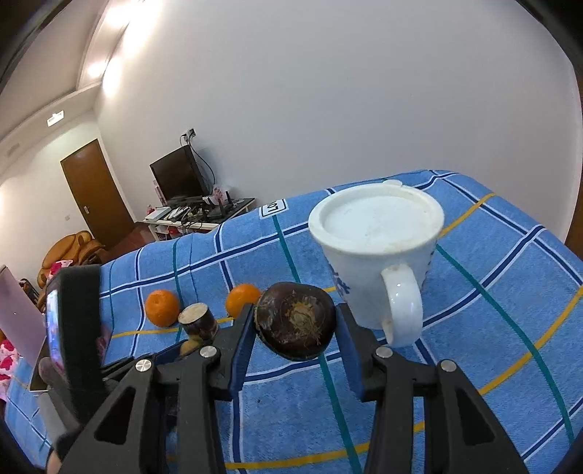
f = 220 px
Let's figure out how wide the dark round fruit at <294, 315> is.
Answer:
Around 4.0 cm across.
Estimate how far from the lens the dark round fruit at <294, 315> is.
Answer:
It's roughly 10.4 cm from the lens.
The white mug at <377, 234> is how far from the camera?
Answer:
13.5 cm or so.
